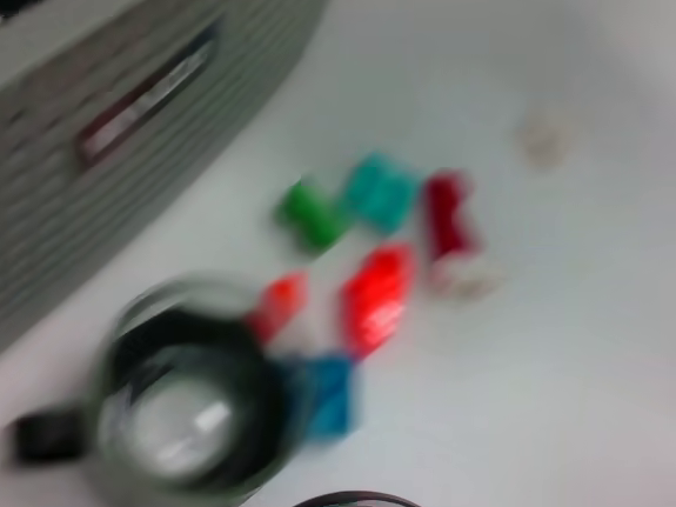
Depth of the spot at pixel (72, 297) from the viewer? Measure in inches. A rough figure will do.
11 in
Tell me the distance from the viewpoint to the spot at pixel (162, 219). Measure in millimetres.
321 mm
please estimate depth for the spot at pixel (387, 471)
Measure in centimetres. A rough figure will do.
30 cm
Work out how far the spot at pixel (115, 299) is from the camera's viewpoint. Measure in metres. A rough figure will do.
0.29 m
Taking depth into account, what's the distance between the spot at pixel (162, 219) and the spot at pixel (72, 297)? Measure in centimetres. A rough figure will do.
5 cm
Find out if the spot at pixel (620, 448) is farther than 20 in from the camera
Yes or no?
No
